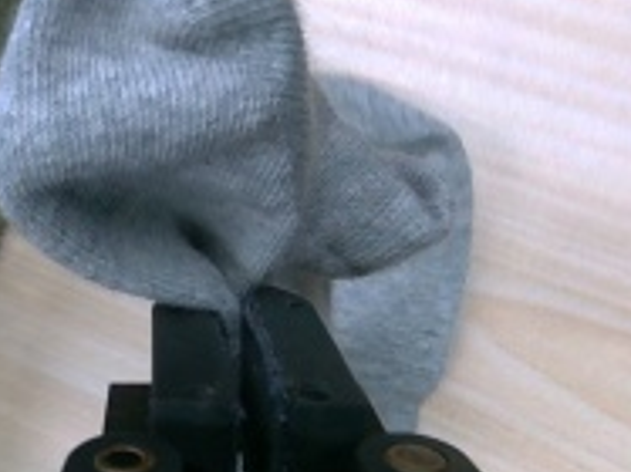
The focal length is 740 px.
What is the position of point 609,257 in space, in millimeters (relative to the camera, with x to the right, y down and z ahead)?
(75, 6, 211)

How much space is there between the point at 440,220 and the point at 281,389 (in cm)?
8.9

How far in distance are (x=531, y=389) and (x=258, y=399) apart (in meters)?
0.135

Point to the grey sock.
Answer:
(214, 150)

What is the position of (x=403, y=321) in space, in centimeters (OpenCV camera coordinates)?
(2.2, 2.3, 20.1)

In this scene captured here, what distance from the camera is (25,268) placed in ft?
0.691

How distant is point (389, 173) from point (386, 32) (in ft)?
0.241

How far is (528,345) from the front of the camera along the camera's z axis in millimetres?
209

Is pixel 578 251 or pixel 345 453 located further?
pixel 578 251

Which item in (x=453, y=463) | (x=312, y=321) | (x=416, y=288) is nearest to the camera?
(x=453, y=463)

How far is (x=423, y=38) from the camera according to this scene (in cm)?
21.5

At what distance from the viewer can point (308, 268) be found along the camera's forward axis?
156 mm

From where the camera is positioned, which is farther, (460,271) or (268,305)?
(460,271)

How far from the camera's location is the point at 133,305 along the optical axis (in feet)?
0.688

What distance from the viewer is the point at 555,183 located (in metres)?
0.212

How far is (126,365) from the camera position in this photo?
0.683 feet

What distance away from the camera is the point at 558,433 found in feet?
0.680

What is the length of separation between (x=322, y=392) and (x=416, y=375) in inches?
4.98
